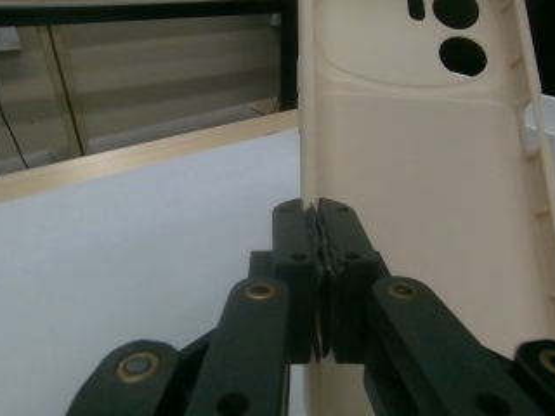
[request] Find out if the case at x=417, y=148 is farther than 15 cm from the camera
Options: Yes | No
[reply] No
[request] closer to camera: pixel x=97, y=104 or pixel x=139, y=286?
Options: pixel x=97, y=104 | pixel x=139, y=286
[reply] pixel x=139, y=286
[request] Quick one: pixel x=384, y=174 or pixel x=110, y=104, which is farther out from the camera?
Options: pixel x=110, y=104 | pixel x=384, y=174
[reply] pixel x=110, y=104
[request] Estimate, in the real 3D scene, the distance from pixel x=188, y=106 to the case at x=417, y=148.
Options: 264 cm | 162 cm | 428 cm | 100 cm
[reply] 162 cm
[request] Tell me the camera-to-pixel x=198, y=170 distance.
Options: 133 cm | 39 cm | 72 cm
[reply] 39 cm
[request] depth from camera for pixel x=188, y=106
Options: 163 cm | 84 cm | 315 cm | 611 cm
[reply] 163 cm
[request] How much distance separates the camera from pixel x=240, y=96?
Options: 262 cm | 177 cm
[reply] 177 cm
